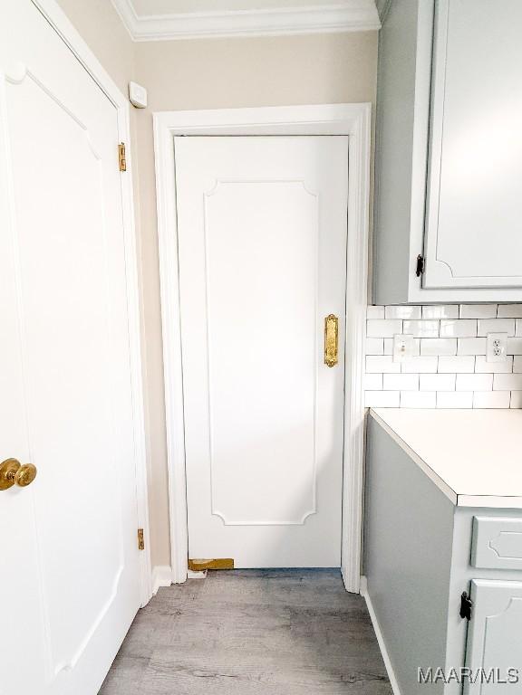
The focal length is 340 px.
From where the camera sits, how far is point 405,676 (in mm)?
1048

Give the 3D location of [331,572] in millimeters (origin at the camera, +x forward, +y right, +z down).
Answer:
(1649, 343, 1100)

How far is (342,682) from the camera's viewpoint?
116 centimetres

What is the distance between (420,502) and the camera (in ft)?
3.10

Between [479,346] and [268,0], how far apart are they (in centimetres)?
155

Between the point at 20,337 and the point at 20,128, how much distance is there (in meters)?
0.48

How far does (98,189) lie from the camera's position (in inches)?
43.9

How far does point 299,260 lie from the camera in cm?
146

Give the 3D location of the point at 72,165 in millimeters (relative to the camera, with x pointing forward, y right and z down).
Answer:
(976, -543, -528)

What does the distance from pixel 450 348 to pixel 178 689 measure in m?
1.60

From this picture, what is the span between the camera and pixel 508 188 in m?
1.02

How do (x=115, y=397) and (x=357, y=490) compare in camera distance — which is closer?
(x=115, y=397)

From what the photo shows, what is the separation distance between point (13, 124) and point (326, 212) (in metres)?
1.08

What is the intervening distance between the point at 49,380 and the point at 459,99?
1.40 metres

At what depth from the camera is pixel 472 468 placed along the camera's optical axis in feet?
2.86

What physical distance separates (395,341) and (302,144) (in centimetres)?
92

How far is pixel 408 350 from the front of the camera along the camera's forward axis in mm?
1427

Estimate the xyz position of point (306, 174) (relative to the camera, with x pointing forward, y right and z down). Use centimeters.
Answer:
(143, 19, -73)

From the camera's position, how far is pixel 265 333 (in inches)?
59.1

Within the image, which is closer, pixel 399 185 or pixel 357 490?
pixel 399 185

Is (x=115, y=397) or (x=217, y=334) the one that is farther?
(x=217, y=334)
